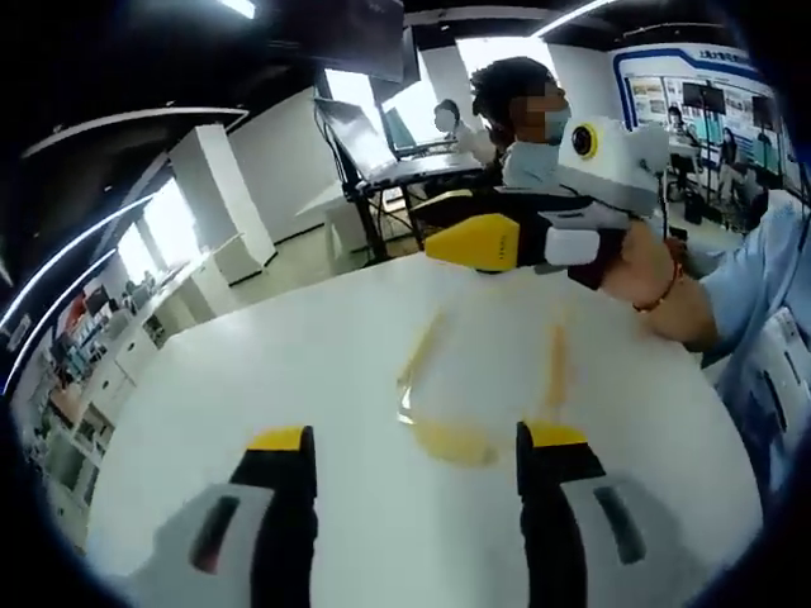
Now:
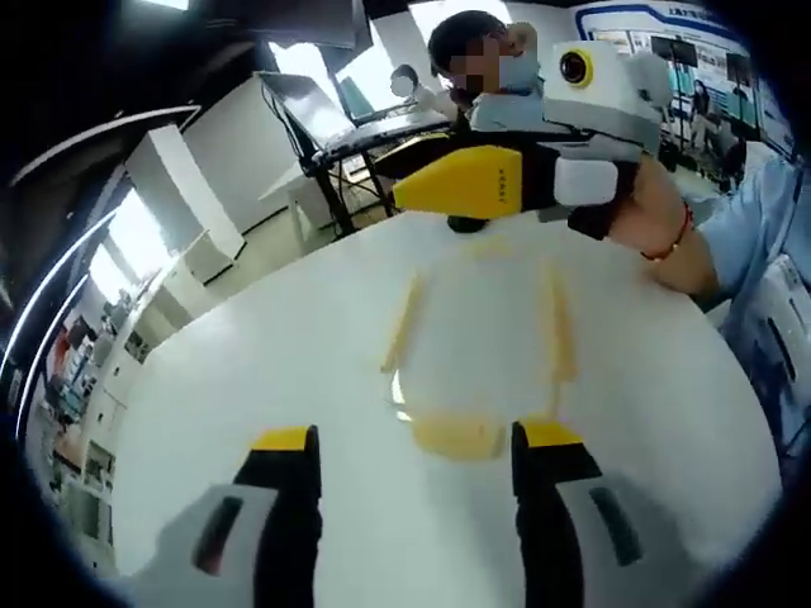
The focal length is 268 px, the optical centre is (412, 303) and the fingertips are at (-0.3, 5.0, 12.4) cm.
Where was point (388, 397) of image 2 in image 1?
[398, 406]
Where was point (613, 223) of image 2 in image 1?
[606, 277]
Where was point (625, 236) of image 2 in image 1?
[616, 288]
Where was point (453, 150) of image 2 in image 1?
[469, 216]
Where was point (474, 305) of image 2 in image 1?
[485, 337]
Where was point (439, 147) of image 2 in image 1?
[463, 205]
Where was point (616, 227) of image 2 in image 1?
[608, 280]
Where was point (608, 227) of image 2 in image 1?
[601, 280]
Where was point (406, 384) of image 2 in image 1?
[417, 398]
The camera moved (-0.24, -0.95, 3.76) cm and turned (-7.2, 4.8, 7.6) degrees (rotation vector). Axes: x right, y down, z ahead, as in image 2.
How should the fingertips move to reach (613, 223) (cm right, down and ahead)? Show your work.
Same point in image 1: (606, 277)
Lens distortion: too large to triangulate
Estimated depth ≈ 14.5 cm
Right of the camera ≈ 14.4 cm
Down from the camera ≈ -5.7 cm
From the fingertips = (right, down, depth) − fingertips = (14.4, -5.7, 14.5) − (-0.3, 5.0, 12.4) = (14.7, -10.7, 2.1) cm
Is that point where the fingertips would close? no
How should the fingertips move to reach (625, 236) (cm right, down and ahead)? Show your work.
Same point in image 1: (616, 288)
Lens distortion: too large to triangulate
Estimated depth ≈ 14.5 cm
Right of the camera ≈ 15.6 cm
Down from the camera ≈ -4.9 cm
From the fingertips = (right, down, depth) − fingertips = (15.6, -4.9, 14.5) − (-0.3, 5.0, 12.4) = (15.9, -9.9, 2.1) cm
Is that point where the fingertips would close? no
